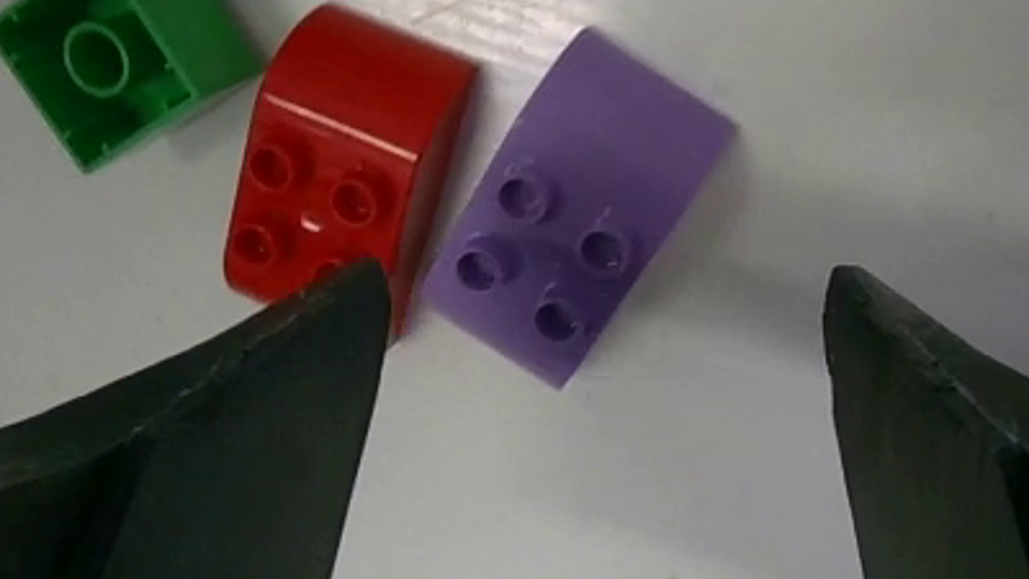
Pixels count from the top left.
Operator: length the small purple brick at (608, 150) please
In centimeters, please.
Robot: 5.7cm
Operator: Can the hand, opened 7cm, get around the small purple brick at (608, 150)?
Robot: yep
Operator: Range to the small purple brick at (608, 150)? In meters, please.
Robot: 0.173m
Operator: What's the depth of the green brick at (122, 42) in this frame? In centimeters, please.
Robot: 17.3cm
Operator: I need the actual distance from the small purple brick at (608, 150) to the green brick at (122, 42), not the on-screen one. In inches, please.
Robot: 3.4in
